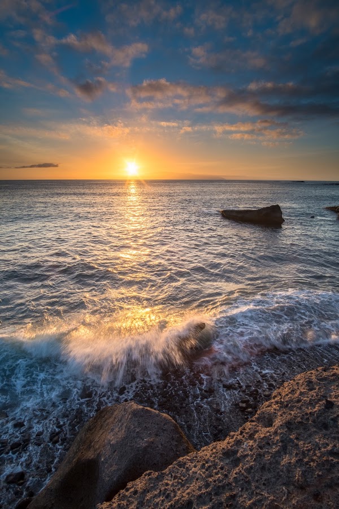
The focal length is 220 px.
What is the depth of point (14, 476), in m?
3.915
